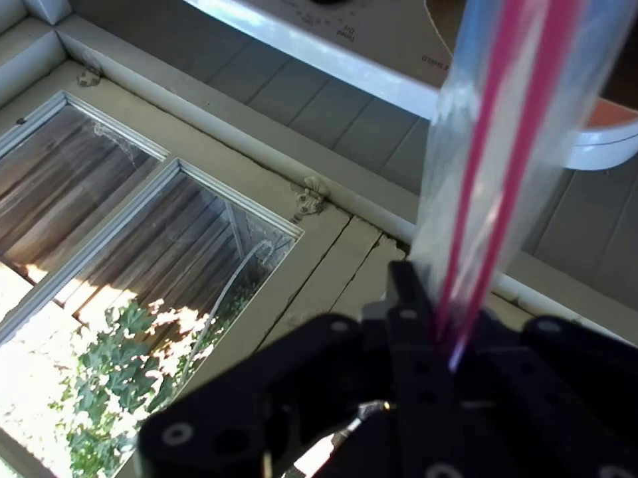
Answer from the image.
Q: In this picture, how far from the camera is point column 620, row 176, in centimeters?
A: approximately 73.6 centimeters
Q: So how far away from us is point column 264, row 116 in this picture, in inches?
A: approximately 28.6 inches
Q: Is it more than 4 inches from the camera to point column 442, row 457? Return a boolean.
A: false
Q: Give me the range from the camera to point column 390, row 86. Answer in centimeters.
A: approximately 49.2 centimeters
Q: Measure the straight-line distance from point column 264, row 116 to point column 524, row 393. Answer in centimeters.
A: approximately 68.2 centimeters
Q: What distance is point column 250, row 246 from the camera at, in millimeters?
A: approximately 752 millimeters
